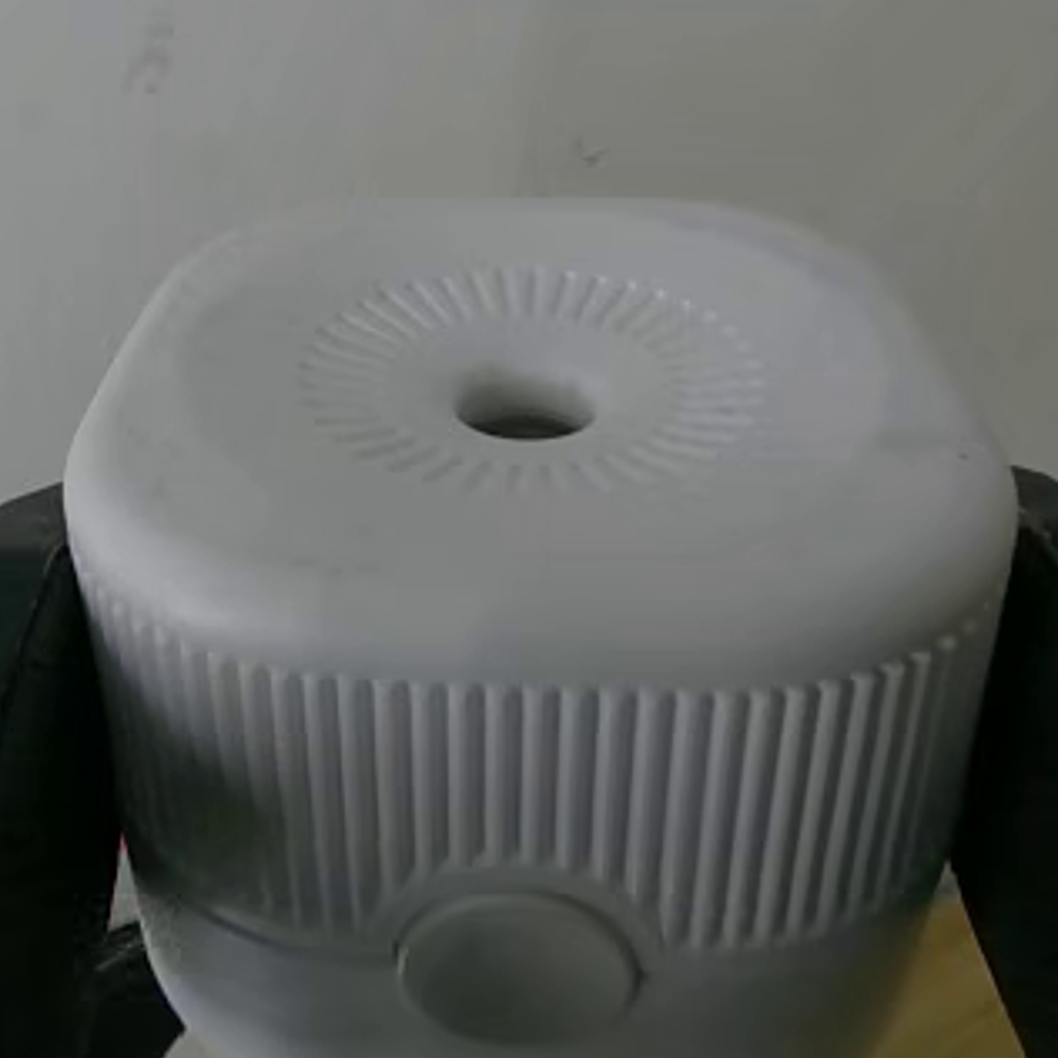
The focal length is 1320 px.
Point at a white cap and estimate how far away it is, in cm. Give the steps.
Position in the image: (540, 550)
Edges: (102, 669), (982, 669)
Size in the image = 982 - 102 = 880 px
Real size ~ 4.9 cm
Depth = focal length * real size / size in the image = 1320 * 4.9 / 880 = 7.4 cm
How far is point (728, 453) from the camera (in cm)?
7.6
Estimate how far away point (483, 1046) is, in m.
0.075
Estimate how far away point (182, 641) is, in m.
0.069
